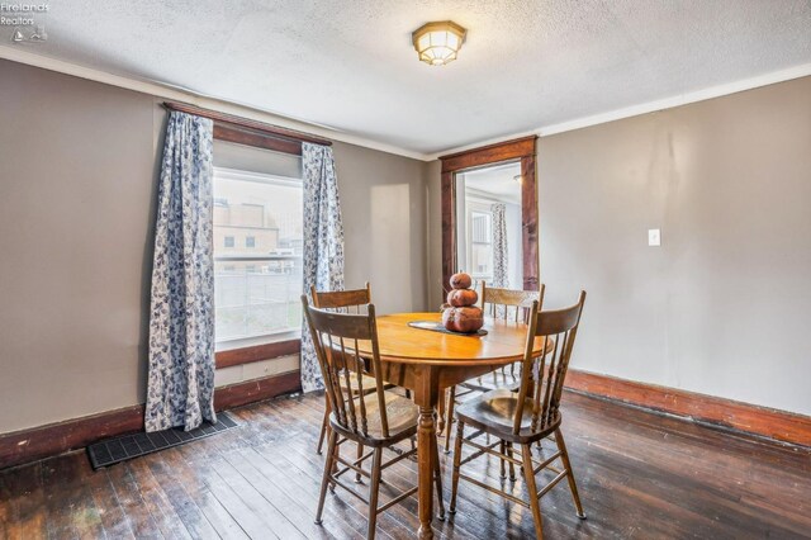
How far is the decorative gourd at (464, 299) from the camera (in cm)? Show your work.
Edges: (446, 298), (478, 297)
Physical size ≈ 16.6 cm
Apparent size = √((478 − 446)² + (298 − 297)²) = 32 px
Focal length ≈ 400 px
Distance = focal length × physical size / apparent size = 400 × 16.6 / 32 = 207.5 cm
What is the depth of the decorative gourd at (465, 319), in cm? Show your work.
Edges: (441, 319), (483, 319)
Physical size ≈ 21.4 cm
Apparent size = 483 − 441 = 42 px
Distance = focal length × physical size / apparent size = 400 × 21.4 / 42 = 203.8 cm
